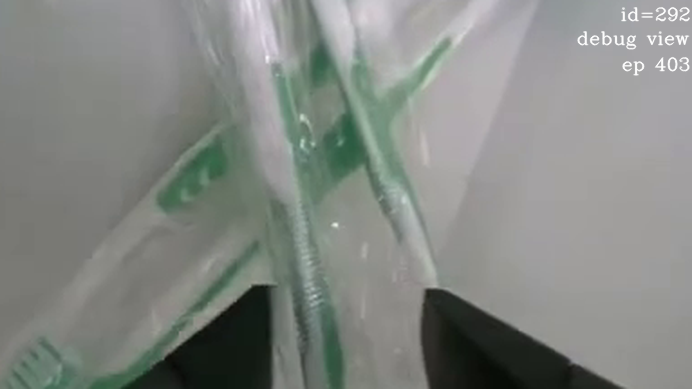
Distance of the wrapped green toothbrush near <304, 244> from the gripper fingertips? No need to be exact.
3 centimetres

